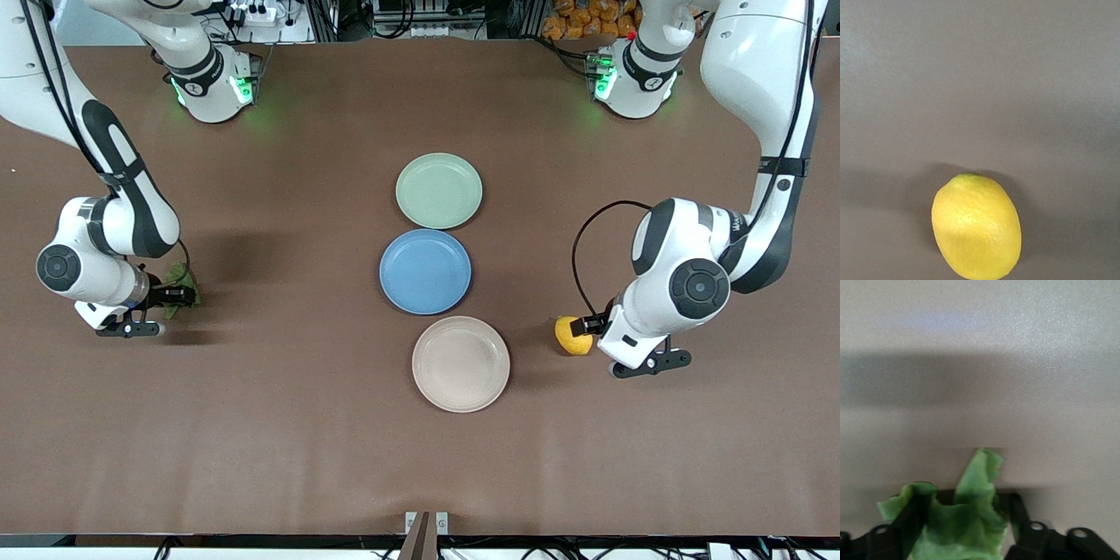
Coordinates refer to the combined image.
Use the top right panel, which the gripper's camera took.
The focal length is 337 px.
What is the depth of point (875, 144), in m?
0.272
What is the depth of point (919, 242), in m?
0.293
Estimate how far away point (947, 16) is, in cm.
24.5
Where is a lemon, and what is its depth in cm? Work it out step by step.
Position in the image: (978, 227)
Edges: (952, 179), (1002, 278)
Apparent size = sqrt((1002 - 952)**2 + (278 - 179)**2) = 111 px
Physical size ~ 8.0 cm
Depth = focal length * physical size / apparent size = 337 * 8.0 / 111 = 24.3 cm
